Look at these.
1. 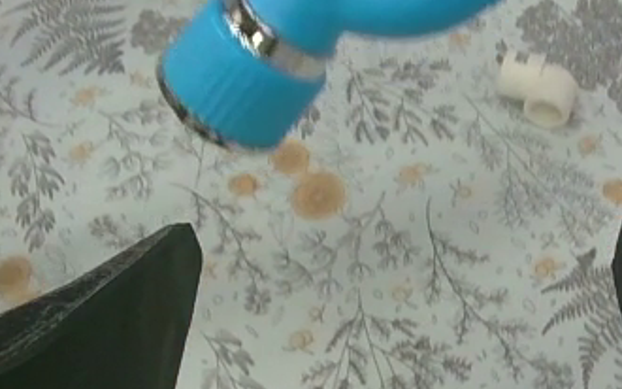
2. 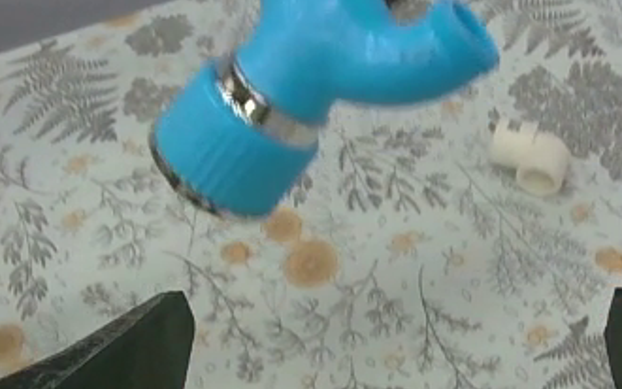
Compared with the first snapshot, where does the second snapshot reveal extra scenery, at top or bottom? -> Top
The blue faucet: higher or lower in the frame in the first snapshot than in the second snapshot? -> Higher
